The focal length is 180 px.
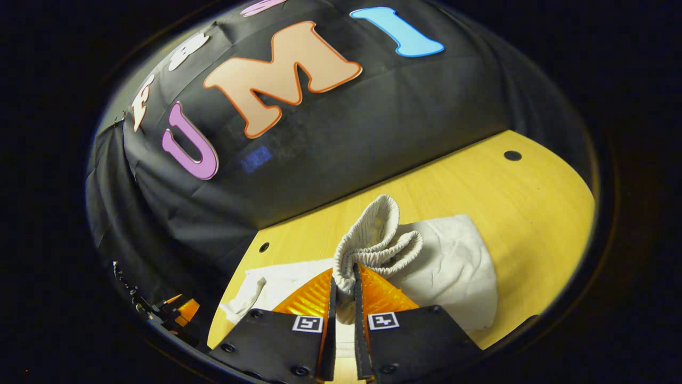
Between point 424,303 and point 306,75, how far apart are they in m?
0.526

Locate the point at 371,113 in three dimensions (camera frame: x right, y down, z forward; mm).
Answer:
(77, -245, 394)

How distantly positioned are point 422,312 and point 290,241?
478 mm

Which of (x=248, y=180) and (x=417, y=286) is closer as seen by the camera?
(x=417, y=286)

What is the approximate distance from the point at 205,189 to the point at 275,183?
34.3cm

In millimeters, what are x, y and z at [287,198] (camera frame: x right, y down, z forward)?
(-191, 9, 576)

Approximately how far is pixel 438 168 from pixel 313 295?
462 mm

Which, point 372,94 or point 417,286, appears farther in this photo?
point 372,94

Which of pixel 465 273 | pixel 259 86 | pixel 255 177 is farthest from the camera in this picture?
pixel 255 177

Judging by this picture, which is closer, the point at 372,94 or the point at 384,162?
the point at 372,94

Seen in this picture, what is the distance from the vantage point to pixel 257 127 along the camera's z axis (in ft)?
1.331

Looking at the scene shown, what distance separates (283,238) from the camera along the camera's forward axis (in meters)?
0.518

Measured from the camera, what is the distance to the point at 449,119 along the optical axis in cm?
38.4

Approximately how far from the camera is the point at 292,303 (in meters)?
0.073

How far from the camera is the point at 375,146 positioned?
18.03 inches

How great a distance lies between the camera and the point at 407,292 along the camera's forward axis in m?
0.133

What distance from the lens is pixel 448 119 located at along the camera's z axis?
384 millimetres

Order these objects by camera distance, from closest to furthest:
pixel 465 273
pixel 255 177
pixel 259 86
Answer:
pixel 465 273, pixel 259 86, pixel 255 177

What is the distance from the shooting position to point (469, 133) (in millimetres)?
403

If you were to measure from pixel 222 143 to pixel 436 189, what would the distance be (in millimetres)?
627

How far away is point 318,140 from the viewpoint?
449 millimetres

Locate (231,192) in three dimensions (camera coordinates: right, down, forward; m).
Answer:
(-0.424, -0.018, 0.556)

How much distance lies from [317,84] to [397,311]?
476mm
